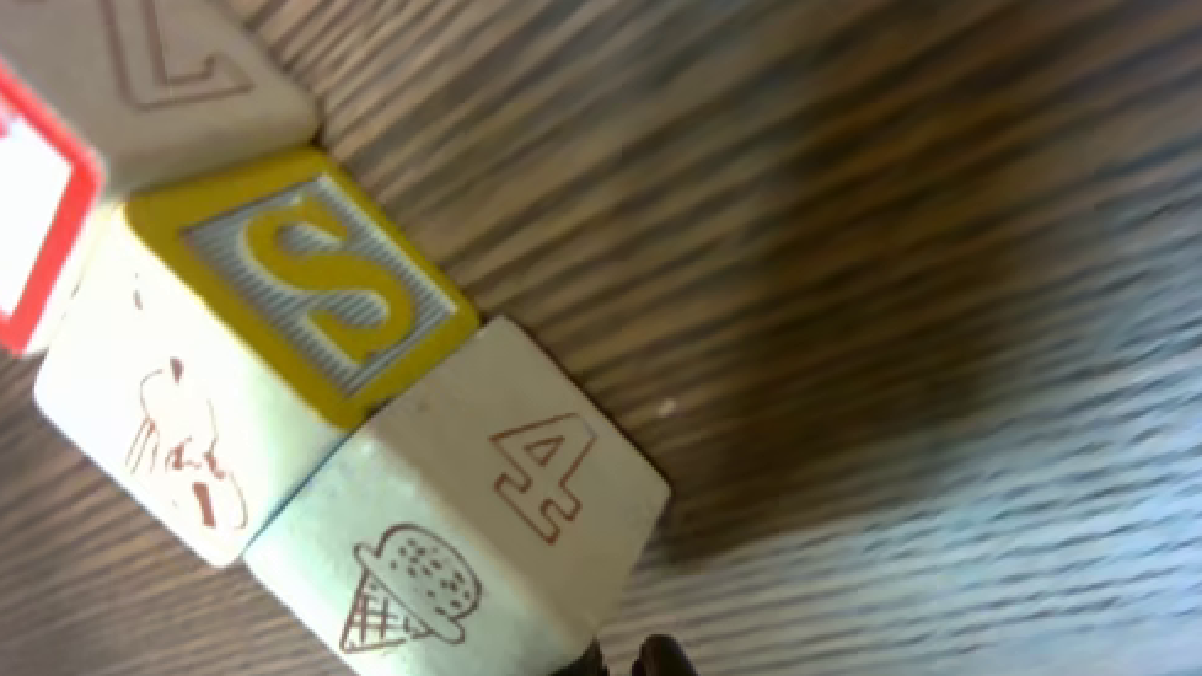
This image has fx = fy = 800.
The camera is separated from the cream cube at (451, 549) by 7.9 centimetres.
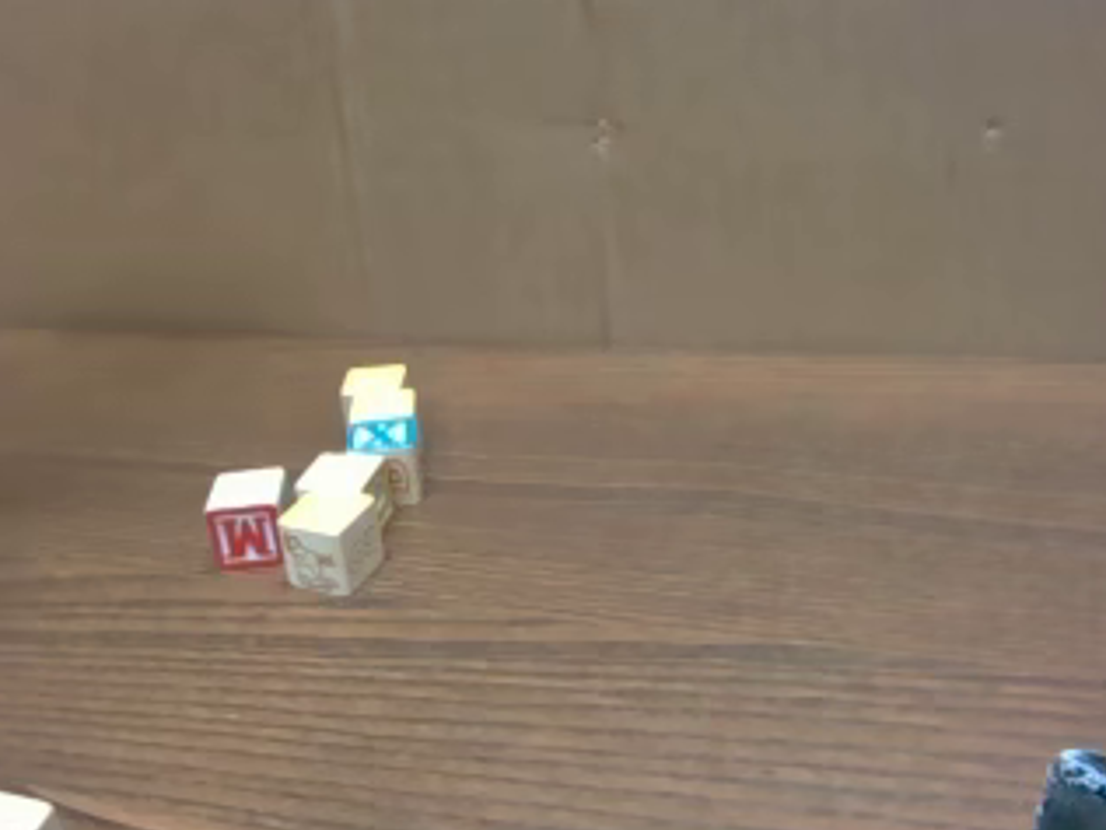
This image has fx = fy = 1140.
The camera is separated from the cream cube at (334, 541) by 44.2 centimetres.
